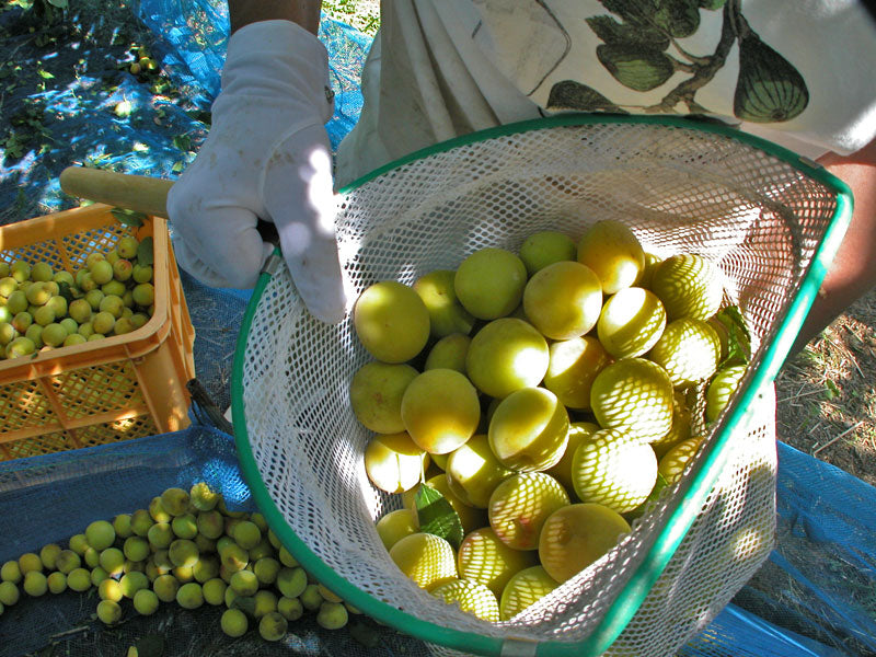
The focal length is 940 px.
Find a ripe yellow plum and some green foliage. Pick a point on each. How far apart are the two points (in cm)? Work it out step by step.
Ripe yellow plum: at (614, 470), depth ≈ 53.0 cm
Green foliage: at (438, 516), depth ≈ 57.1 cm
Gap in the image plane ≈ 10.5 cm
Depth gap = 57.1 − 53.0 = 4.1 cm
Straight-line distance = √(gap in the image plane² + depth gap²) = √(10.5² + 4.1²) = 11.3 cm
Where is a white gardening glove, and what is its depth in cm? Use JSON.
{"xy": [264, 170], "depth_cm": 56.1}
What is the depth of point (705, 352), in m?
0.581
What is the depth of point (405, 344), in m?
0.591
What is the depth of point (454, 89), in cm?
64.4
